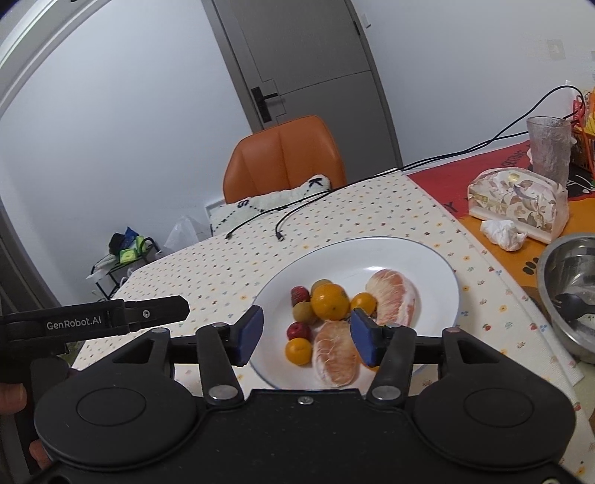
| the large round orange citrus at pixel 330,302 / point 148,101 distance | 1.88 m |
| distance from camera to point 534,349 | 0.16 m |
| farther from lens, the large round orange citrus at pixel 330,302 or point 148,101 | point 148,101 |
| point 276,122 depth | 1.62 m |
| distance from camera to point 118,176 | 1.64 m |
